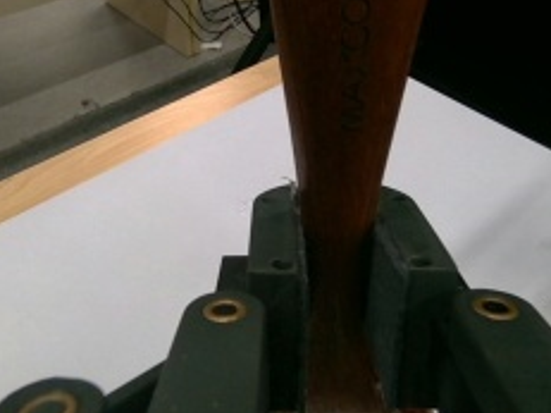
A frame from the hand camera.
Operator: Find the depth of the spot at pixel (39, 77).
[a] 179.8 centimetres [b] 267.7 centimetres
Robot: a
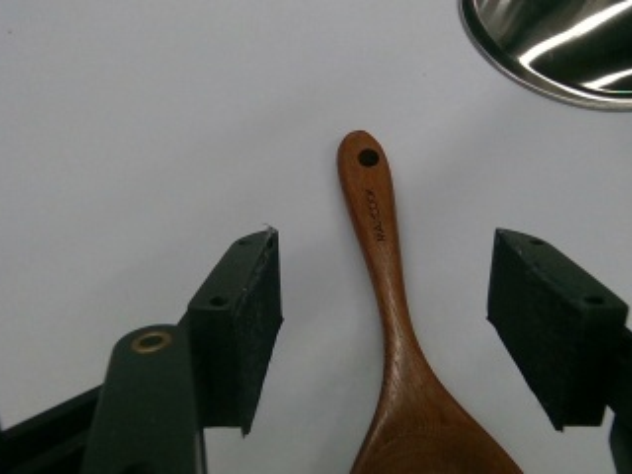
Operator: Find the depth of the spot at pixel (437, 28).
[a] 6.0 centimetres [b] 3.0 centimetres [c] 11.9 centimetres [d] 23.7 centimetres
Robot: d
